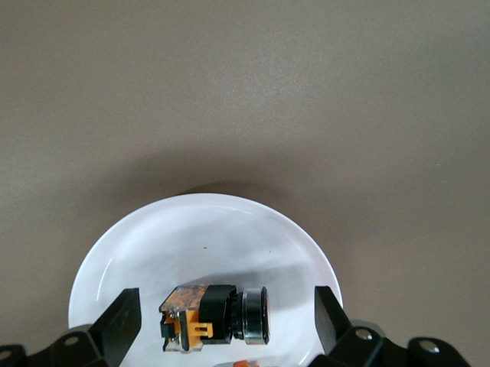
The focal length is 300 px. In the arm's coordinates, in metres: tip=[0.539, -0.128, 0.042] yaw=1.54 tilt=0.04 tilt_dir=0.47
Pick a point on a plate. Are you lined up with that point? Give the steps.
Plate: at (194, 238)
Spot straight below the gripper: (229, 257)
Offset right in the image: about -0.024 m
Offset up in the image: about 0.015 m
Image right, in the arm's axes = (cos(yaw), sin(yaw)) = (cos(1.54), sin(1.54)) = (0.031, 1.000)
Image up, in the arm's axes = (-sin(yaw), cos(yaw)) = (-1.000, 0.031)
Move = offset right * image right + offset up * image up = -0.024 * (0.031, 1.000) + 0.015 * (-1.000, 0.031) = (-0.016, -0.024) m
New position = tip + move = (0.539, -0.128) + (-0.016, -0.024) = (0.523, -0.152) m
Length of the move = sqrt((-0.016)^2 + (-0.024)^2) = 0.029 m
Lined up (within 0.02 m)? 0.029 >= 0.02, so no
